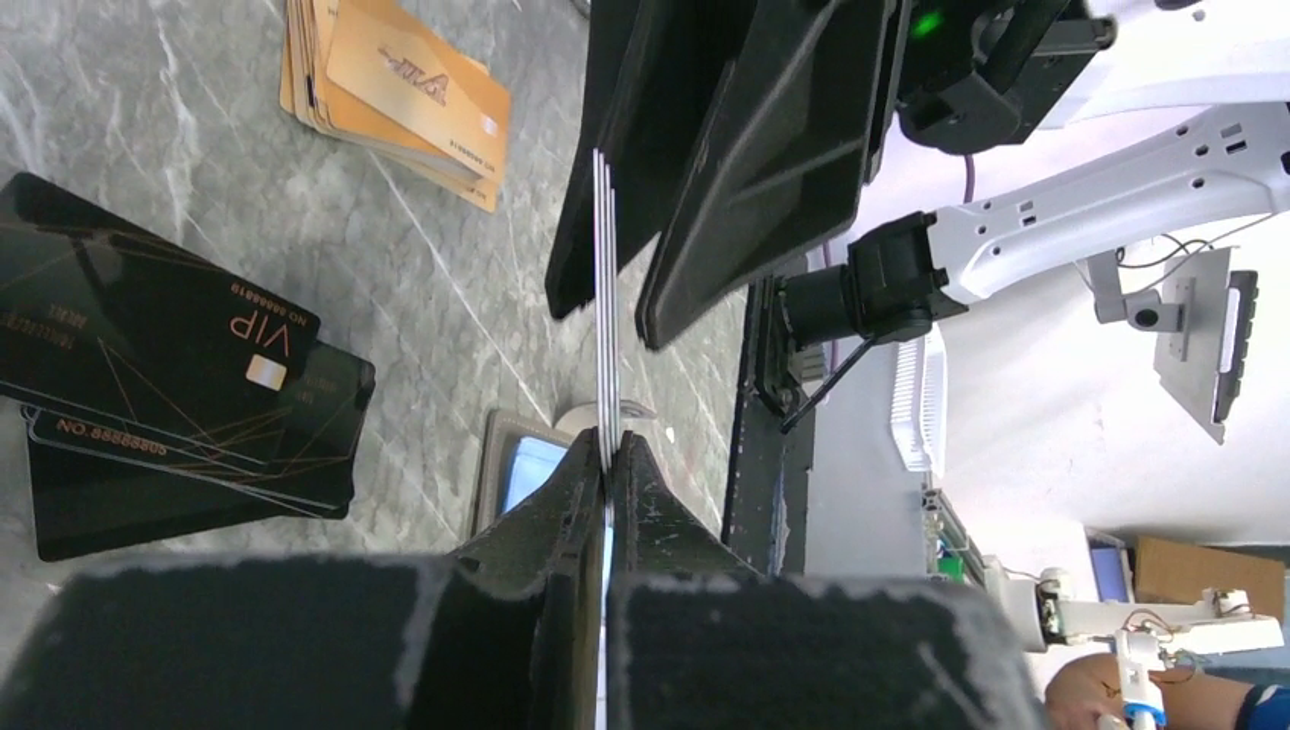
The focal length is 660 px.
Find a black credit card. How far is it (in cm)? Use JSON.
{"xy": [149, 342], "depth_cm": 18.4}
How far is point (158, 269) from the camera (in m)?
0.189
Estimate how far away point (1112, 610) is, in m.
0.995
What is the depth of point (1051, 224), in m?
0.423
